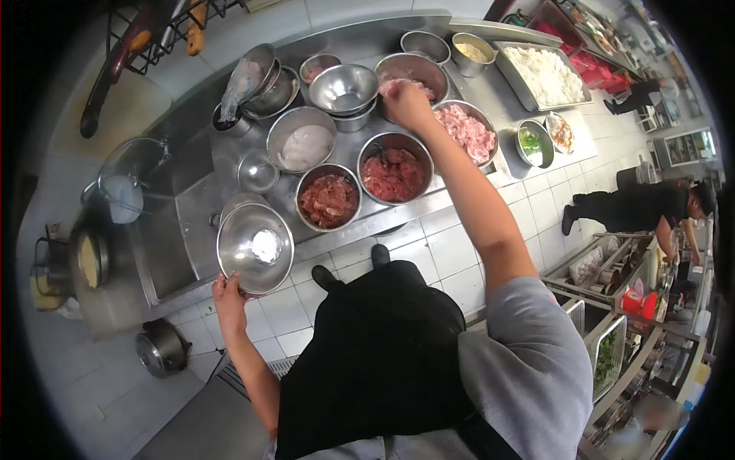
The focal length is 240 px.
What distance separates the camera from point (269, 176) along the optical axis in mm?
593

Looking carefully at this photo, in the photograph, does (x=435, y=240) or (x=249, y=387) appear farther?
(x=435, y=240)

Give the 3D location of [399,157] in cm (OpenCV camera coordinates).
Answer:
(7.1, -22.4, 59.0)

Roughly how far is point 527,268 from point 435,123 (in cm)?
27.4

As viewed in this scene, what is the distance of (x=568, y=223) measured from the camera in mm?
1294

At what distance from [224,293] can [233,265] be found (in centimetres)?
8.0

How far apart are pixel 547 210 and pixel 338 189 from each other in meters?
1.556

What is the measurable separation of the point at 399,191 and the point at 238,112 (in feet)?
1.624

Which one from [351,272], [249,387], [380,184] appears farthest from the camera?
[351,272]

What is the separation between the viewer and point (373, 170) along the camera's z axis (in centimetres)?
59.2

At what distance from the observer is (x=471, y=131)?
48.8 centimetres

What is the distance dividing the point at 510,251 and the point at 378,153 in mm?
418

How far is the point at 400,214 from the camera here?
60.9 cm

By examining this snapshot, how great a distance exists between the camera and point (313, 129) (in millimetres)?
573

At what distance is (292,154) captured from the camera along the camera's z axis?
1.902 ft

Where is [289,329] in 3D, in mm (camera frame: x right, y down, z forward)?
(-519, 549, 1344)

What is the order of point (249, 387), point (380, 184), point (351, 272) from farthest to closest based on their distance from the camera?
point (351, 272)
point (380, 184)
point (249, 387)

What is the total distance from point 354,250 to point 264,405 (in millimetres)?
1100

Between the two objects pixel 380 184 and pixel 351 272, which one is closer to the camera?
pixel 380 184

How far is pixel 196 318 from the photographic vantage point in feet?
4.110

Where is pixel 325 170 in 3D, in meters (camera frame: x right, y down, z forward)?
(-0.122, -0.185, 0.581)

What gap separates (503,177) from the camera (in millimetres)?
587
